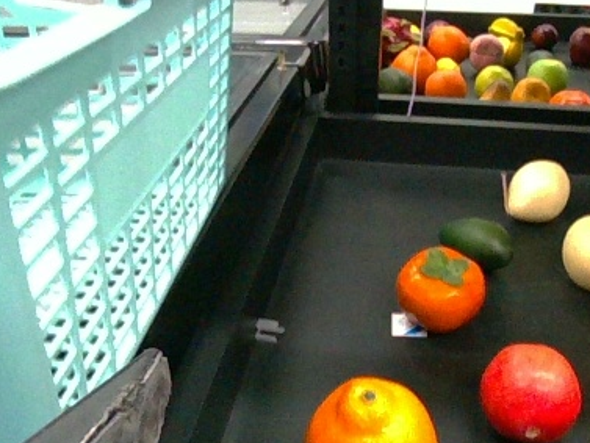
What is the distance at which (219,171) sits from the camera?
0.560 m

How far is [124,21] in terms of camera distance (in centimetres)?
28.5

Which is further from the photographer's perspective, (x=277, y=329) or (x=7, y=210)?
(x=277, y=329)

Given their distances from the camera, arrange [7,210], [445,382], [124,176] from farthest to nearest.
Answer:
[445,382]
[124,176]
[7,210]

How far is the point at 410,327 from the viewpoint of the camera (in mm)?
640

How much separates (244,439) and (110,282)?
0.238 m

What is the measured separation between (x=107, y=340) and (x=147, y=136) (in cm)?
11.1

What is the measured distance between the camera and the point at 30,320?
24.4 centimetres

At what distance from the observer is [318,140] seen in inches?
35.57

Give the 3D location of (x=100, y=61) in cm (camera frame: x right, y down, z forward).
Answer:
(-8.1, -6.7, 27.4)

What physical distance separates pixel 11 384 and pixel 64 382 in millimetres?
48

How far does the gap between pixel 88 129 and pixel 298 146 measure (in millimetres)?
595

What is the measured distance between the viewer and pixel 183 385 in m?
0.474

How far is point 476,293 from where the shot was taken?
61.4cm

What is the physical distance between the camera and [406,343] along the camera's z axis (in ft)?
2.029

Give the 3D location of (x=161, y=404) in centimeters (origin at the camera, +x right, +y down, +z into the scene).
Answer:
(-2.1, 2.9, 10.1)

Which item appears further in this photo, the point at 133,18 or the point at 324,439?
the point at 324,439
